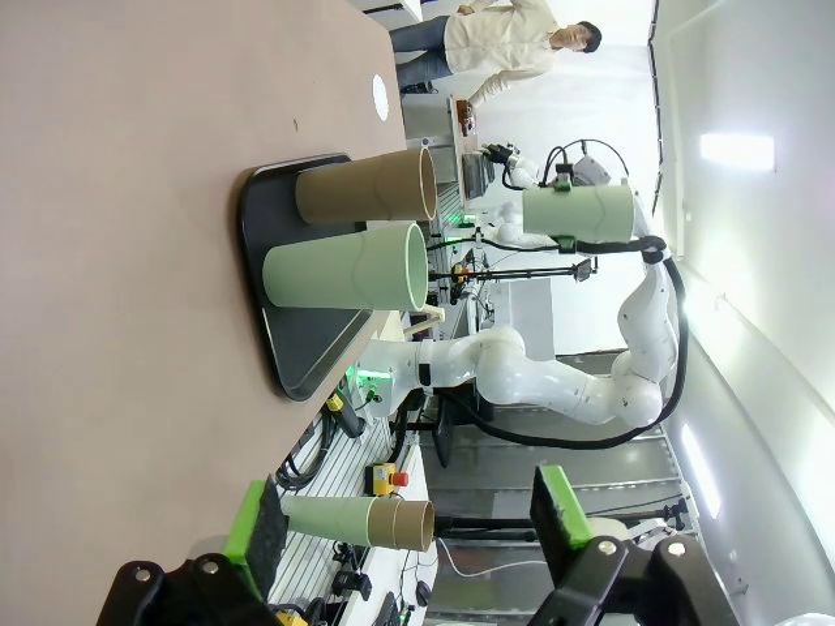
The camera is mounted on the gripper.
**Question:** 20 centimeters wide hole, the mint cup located at (375,268) pass or not
Return JSON.
**Answer:** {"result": true}

**Question:** How long is the mint cup located at (375,268) please? [centimetres] Return JSON.
**Answer:** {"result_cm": 16.6}

**Question:** What depth does the camera see the black tray located at (305,339) at? [centimetres] Return JSON.
**Answer:** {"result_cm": 59.6}

